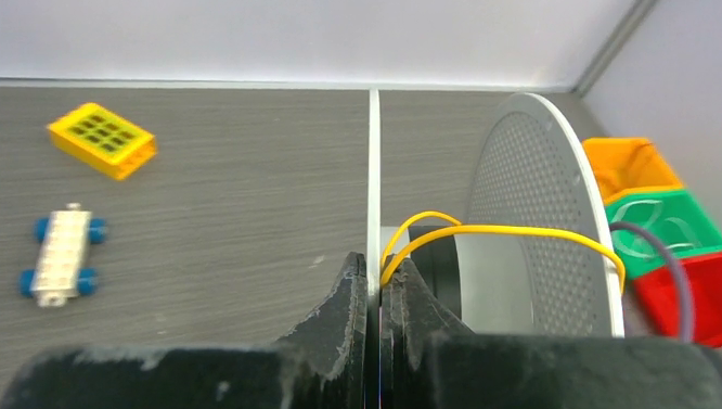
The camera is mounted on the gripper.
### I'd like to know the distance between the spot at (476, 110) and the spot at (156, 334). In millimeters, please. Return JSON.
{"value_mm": 651}

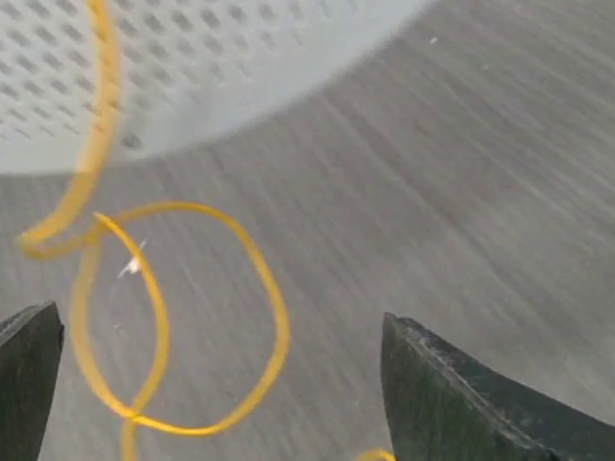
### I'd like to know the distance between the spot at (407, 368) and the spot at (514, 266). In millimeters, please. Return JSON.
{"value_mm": 153}

